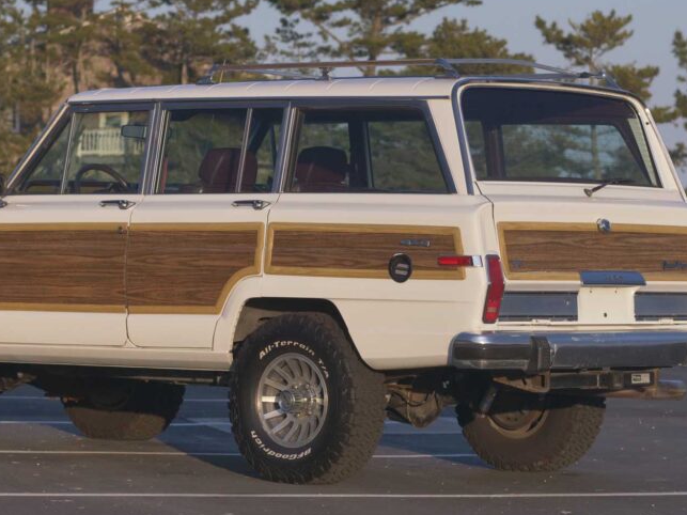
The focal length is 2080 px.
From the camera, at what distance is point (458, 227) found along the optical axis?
1027 cm

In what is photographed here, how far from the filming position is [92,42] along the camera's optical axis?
75.2 metres

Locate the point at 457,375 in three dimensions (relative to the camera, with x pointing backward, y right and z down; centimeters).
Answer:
(-1087, 60, 62)

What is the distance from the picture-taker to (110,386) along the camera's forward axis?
12881 millimetres

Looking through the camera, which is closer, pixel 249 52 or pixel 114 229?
pixel 114 229

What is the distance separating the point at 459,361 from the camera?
33.4 feet

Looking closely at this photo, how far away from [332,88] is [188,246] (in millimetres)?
1167

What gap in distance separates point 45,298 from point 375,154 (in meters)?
2.08

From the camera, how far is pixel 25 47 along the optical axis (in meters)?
77.4

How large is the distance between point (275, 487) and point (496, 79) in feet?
8.08

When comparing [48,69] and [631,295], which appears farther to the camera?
[48,69]

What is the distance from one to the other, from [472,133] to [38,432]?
13.9 ft

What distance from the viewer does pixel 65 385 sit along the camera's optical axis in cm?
1275

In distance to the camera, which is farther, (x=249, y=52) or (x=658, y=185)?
(x=249, y=52)

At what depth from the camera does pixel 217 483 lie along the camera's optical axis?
11.1m

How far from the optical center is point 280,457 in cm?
1091

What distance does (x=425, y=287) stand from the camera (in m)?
10.4

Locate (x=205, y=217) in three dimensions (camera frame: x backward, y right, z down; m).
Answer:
(-11.20, -0.74, -0.22)

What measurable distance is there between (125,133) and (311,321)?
189cm

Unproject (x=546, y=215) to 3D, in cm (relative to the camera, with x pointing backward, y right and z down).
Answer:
(-1050, 102, -21)

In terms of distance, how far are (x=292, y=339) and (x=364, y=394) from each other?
0.50m
